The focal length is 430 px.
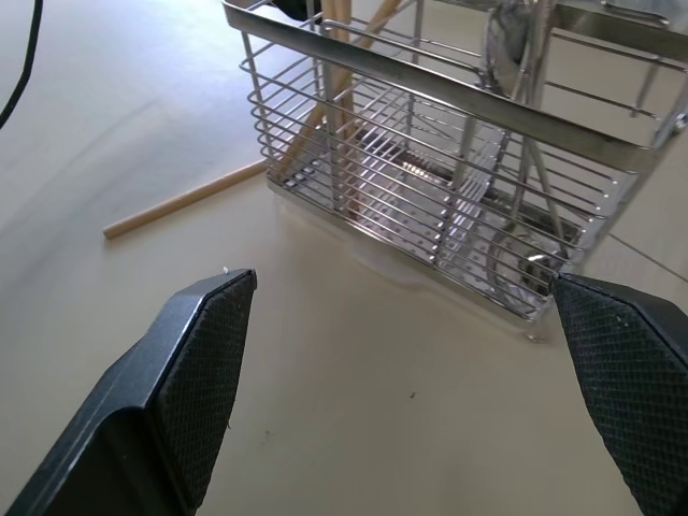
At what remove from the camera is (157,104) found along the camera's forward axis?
0.416 m

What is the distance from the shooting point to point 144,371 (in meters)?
0.062

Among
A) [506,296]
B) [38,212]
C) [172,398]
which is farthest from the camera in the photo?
[38,212]

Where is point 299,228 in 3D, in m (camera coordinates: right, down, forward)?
(-0.029, -0.022, 0.314)

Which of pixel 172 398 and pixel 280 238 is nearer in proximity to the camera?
pixel 172 398

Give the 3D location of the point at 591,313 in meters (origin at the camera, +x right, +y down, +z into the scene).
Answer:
(0.052, 0.011, 0.086)

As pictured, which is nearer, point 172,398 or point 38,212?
point 172,398

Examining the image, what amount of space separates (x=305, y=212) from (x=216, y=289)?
24.0 cm

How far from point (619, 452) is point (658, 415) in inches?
0.52

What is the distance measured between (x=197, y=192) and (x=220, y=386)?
0.278 meters

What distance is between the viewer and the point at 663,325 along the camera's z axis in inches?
2.74

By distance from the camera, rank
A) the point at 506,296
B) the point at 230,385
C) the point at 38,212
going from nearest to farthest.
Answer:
the point at 230,385 → the point at 506,296 → the point at 38,212

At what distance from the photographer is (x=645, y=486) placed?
0.068 m

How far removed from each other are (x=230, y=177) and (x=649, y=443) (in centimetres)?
31.9

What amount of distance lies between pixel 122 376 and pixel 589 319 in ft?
0.288

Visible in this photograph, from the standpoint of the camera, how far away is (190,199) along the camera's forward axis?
12.97 inches

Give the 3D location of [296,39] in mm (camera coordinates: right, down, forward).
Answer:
(-20, -102, 195)

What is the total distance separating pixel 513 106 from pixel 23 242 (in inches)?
13.47

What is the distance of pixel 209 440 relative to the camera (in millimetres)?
72

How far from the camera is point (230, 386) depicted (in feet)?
0.275

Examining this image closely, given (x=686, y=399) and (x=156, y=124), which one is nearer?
(x=686, y=399)

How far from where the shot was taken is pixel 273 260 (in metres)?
0.297

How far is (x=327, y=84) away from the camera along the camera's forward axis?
218mm
